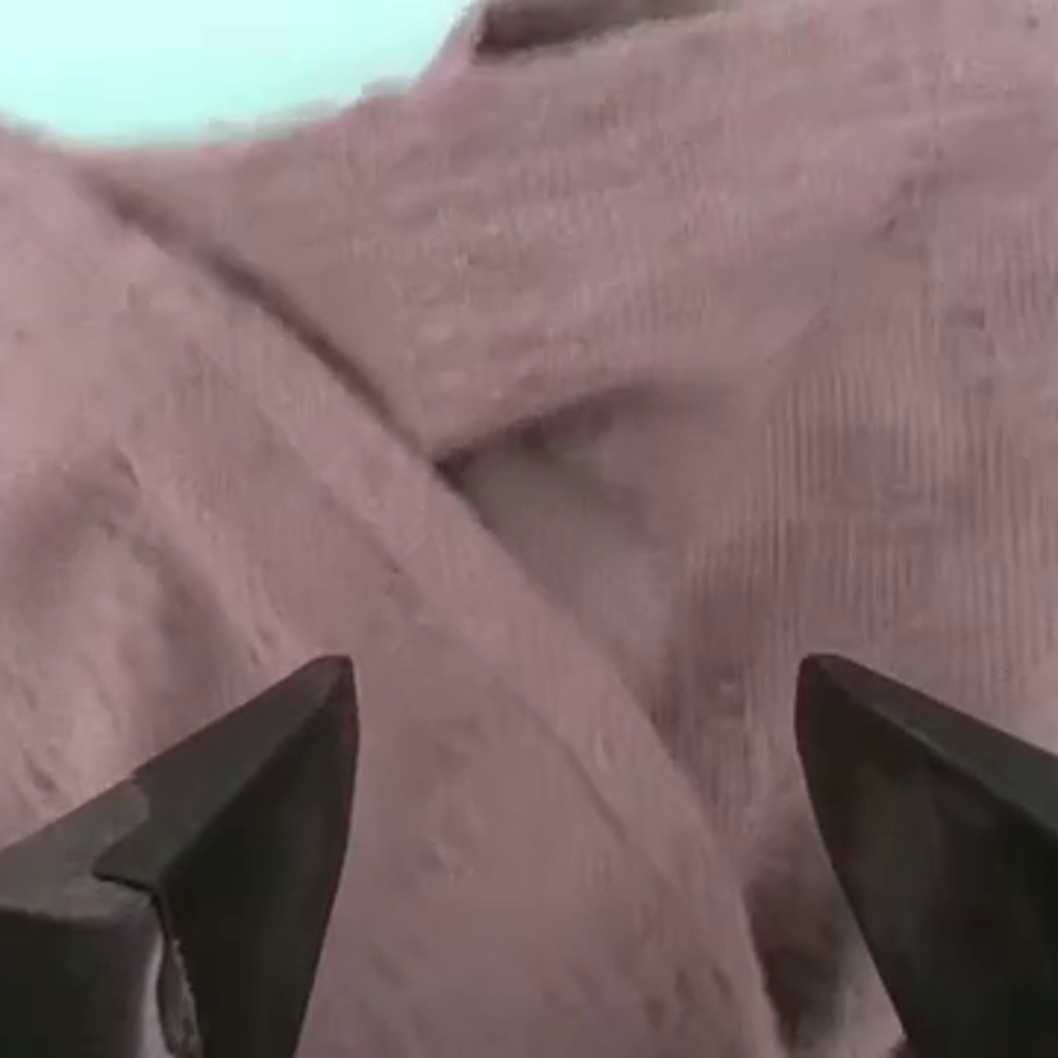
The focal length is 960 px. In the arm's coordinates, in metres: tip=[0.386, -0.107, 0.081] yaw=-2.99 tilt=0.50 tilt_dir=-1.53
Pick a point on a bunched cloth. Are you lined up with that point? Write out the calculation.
Bunched cloth: pixel (424, 442)
Where the gripper would land: (550, 699)
Error right in the picture ≈ -0.017 m
Error up in the picture ≈ 0.038 m
Picture right, in the arm's axes = (cos(yaw), sin(yaw)) = (cos(-2.99), sin(-2.99)) = (-0.989, -0.151)
Picture up, in the arm's axes = (-sin(yaw), cos(yaw)) = (0.151, -0.989)
Move = error right * picture right + error up * picture up = -0.017 * (-0.989, -0.151) + 0.038 * (0.151, -0.989) = (0.023, -0.035) m
Target = tip + move = (0.386, -0.107) + (0.023, -0.035) = (0.409, -0.142) m
Distance to move = sqrt(0.023^2 + (-0.035)^2) = 0.042 m
Lined up (within 0.02 m)? 0.042 >= 0.02, so no
